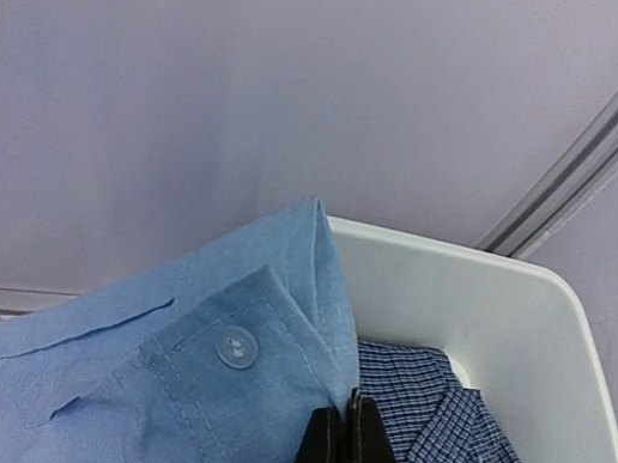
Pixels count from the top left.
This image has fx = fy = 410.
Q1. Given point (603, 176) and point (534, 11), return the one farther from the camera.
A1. point (603, 176)

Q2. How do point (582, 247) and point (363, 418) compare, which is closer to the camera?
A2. point (363, 418)

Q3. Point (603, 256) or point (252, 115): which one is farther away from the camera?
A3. point (603, 256)

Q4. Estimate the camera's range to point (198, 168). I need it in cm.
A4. 25.1

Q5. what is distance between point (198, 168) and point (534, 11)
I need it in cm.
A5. 22.8

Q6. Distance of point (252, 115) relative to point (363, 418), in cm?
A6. 18.3

